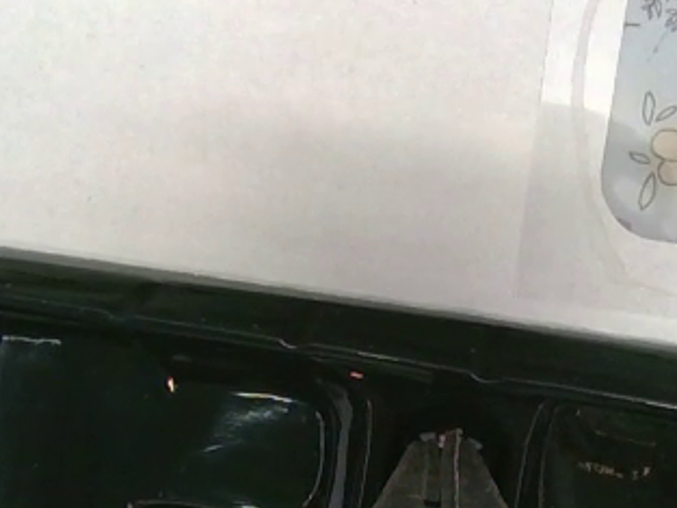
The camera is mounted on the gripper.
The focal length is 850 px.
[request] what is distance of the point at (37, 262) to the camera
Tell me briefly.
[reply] The point at (37, 262) is at a depth of 15.8 centimeters.
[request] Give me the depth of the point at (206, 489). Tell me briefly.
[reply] The estimated depth of the point at (206, 489) from the camera is 19.9 centimeters.
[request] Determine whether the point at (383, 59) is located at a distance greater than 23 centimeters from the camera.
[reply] no
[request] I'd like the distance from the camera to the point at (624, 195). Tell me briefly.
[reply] The range from the camera to the point at (624, 195) is 19.7 centimeters.
